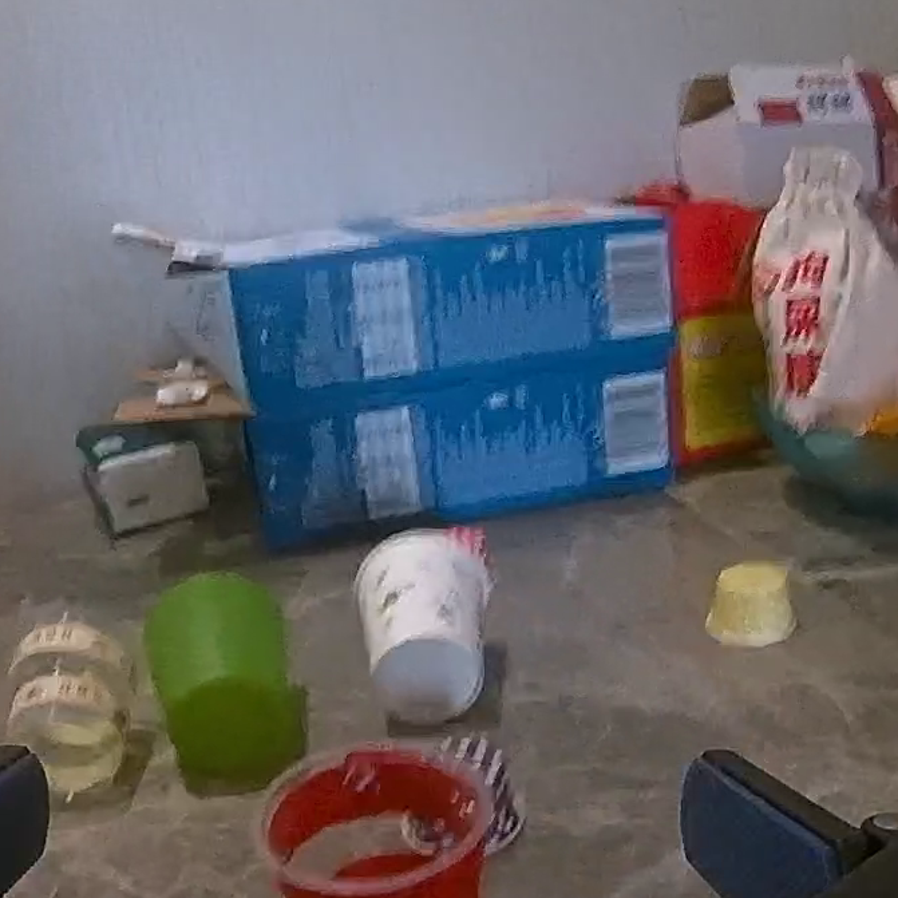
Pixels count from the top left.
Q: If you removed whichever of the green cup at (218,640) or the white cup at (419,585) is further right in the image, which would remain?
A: The green cup.
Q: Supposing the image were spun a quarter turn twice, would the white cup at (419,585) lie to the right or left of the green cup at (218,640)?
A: Left.
